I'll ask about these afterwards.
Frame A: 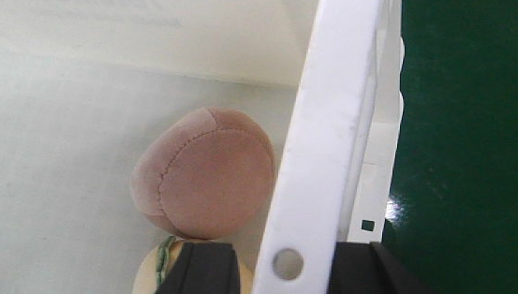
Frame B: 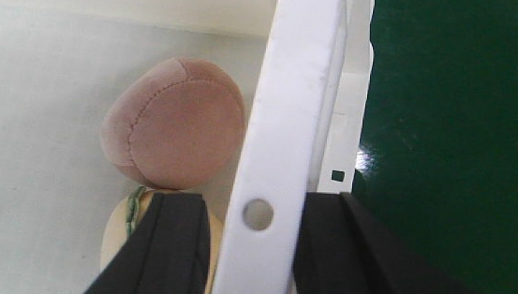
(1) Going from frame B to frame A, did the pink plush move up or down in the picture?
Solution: down
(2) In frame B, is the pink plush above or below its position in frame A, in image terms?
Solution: above
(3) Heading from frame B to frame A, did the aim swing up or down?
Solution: up
